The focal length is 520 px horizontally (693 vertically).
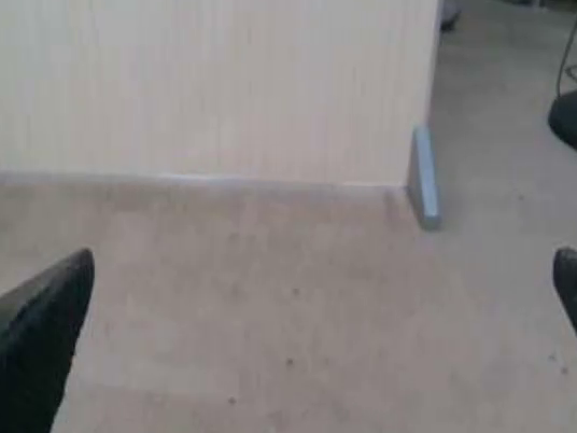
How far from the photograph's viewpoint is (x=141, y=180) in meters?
1.129

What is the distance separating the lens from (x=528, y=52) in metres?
2.027

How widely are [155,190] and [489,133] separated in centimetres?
86.3

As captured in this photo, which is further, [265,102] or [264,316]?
[265,102]

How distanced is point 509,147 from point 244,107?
2.254ft

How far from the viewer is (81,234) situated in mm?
960

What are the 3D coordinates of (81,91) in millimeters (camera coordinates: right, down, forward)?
(-421, -190, 1063)

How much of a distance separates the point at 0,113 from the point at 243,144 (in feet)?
1.667

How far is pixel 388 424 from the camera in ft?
2.142

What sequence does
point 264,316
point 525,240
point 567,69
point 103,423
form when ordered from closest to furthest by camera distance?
1. point 103,423
2. point 264,316
3. point 525,240
4. point 567,69

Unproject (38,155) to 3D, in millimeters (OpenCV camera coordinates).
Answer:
(-542, -98, 1124)

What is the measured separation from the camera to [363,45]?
1.021 metres

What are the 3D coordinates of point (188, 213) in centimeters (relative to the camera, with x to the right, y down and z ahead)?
(-19.7, -0.3, 102.7)

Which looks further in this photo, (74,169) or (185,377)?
(74,169)

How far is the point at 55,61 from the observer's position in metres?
1.038

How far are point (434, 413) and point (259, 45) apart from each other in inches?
24.04

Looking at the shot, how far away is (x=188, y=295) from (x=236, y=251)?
127mm

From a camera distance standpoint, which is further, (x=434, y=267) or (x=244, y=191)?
(x=244, y=191)

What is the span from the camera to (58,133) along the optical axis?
1.102 metres

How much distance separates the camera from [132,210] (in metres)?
1.033

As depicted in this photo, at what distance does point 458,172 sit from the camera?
1.203 meters

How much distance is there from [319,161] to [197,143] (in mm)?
258

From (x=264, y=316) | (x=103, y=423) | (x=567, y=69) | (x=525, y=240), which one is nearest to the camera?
(x=103, y=423)
